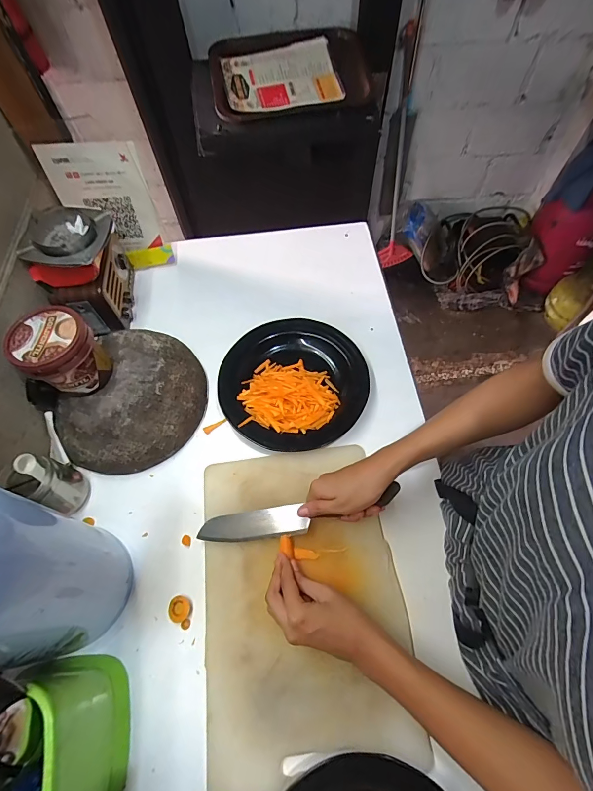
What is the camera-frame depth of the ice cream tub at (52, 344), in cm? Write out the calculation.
Edges: (5, 355), (109, 355)
Actual size parallel to the image plane ≈ 14.1 cm
Apparent size = 109 - 5 = 104 px
Focal length ≈ 360 px
Distance = focal length · actual size / apparent size = 360 · 14.1 / 104 = 48.8 cm
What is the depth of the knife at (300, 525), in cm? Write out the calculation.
Edges: (196, 536), (395, 497)
Actual size parallel to the image plane ≈ 25.4 cm
Apparent size = √((395 - 196)² + (536 - 497)²) = 203 px
Distance = focal length · actual size / apparent size = 360 · 25.4 / 203 = 45.0 cm
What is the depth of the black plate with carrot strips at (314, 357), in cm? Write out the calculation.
Edges: (217, 385), (370, 385)
Actual size parallel to the image plane ≈ 23.6 cm
Apparent size = 370 - 217 = 153 px
Distance = focal length · actual size / apparent size = 360 · 23.6 / 153 = 55.5 cm
